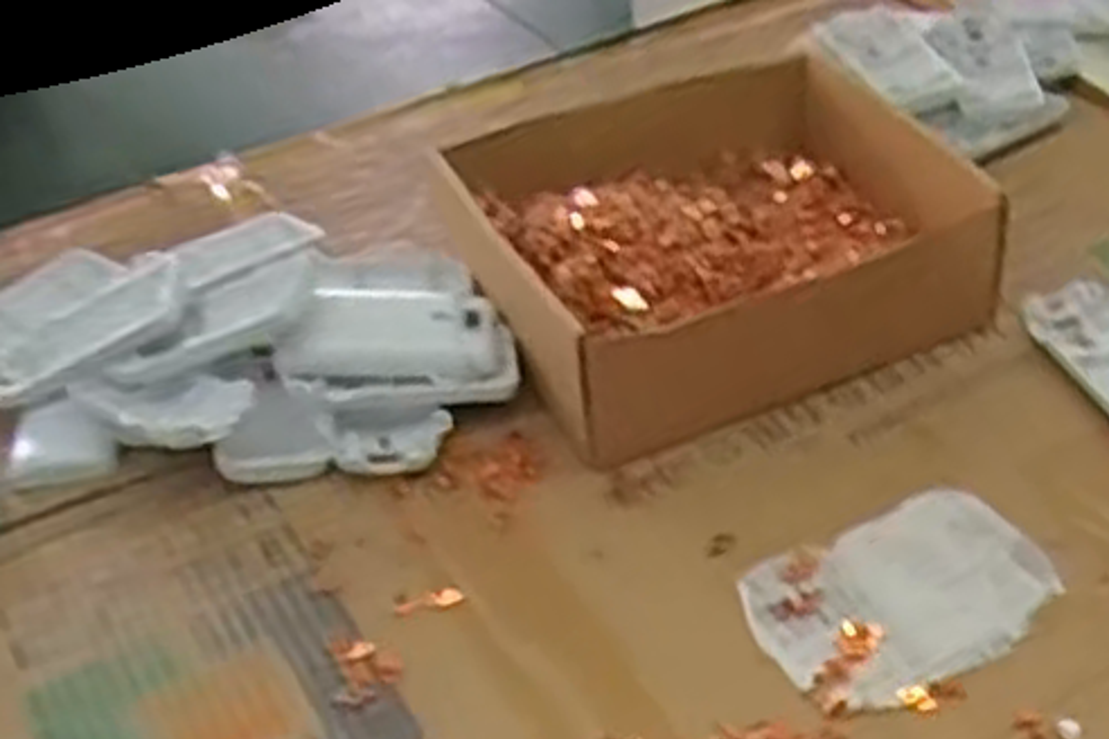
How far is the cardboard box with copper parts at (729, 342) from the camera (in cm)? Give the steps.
Endpoints: (526, 361), (1000, 187)
Physical size: about 23.5 cm
Size in pixels = sqrt((1000 - 526)^2 + (361 - 187)^2) = 505 px
Focal length: about 1530 px
Depth = focal length * physical size / size in pixels = 1530 * 23.5 / 505 = 71.2 cm
